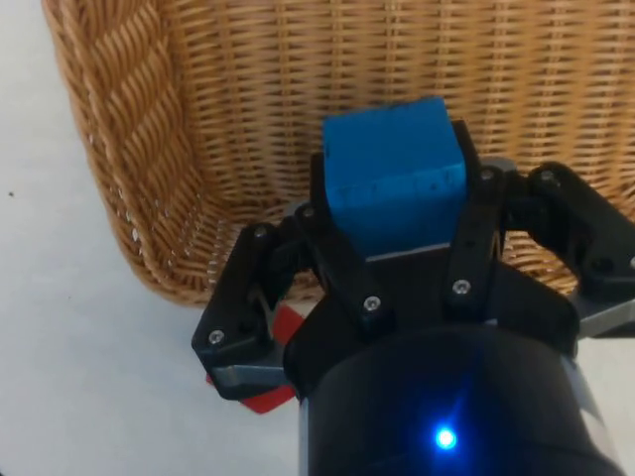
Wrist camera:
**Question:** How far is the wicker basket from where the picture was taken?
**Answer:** 0.306 metres

